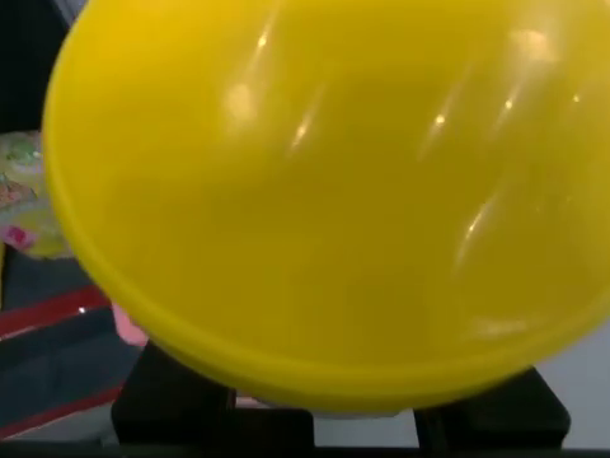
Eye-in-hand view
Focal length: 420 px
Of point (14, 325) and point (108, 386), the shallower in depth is point (14, 325).
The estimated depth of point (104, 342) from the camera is 94.3 cm.
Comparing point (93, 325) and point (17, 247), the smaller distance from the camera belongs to point (17, 247).
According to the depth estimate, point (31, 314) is 59.5 cm from the camera.
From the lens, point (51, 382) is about 90.8 cm away.
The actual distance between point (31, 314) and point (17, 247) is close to 10.3 cm.
